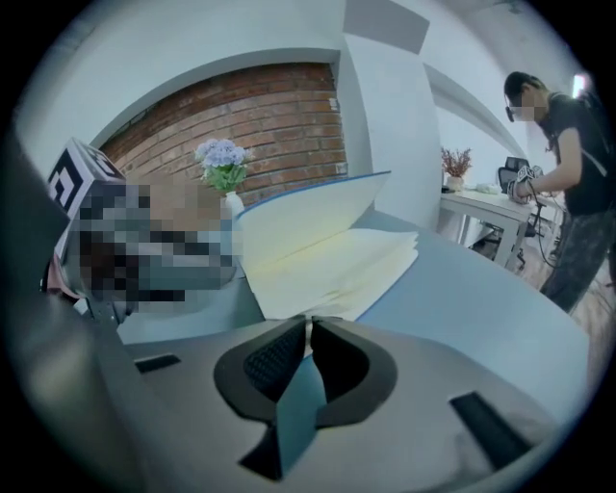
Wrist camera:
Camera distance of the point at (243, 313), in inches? 6
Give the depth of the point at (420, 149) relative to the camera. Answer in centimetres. 45
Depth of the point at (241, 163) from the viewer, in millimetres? 376
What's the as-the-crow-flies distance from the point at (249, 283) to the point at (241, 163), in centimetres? 37
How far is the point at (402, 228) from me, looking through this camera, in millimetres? 276
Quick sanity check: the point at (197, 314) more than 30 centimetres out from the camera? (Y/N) N
